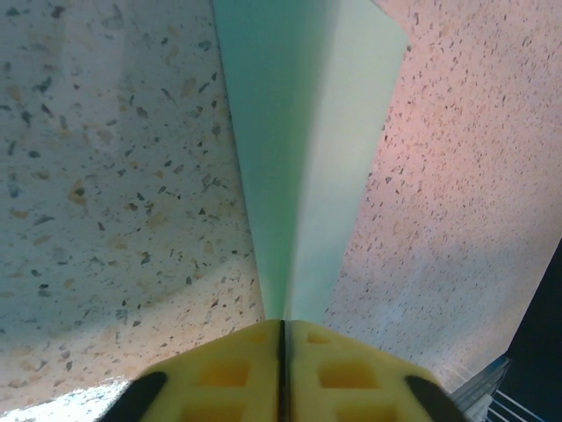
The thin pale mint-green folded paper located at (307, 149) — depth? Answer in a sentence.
The image puts the thin pale mint-green folded paper located at (307, 149) at a depth of 117 mm.

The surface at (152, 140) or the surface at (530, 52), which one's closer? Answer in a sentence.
Comparing the surface at (530, 52) and the surface at (152, 140), the smaller distance from the camera belongs to the surface at (152, 140).

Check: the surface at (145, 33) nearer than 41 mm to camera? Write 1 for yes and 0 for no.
0

